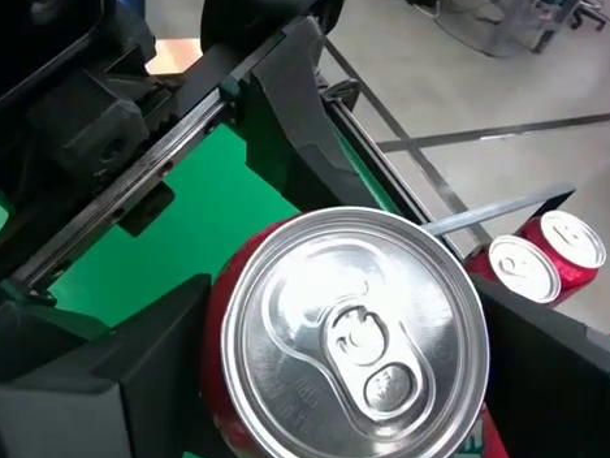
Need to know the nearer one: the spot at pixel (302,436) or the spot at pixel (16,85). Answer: spot at pixel (302,436)
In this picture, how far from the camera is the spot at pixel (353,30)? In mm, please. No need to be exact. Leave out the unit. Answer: 2699
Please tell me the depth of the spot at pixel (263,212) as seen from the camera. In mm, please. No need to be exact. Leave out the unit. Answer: 481
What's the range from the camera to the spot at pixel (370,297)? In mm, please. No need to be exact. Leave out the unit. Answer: 84
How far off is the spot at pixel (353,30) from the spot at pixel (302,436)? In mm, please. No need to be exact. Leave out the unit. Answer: 2951
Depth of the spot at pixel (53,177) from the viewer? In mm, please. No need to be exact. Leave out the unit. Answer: 109
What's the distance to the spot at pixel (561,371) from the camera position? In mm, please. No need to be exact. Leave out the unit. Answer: 67
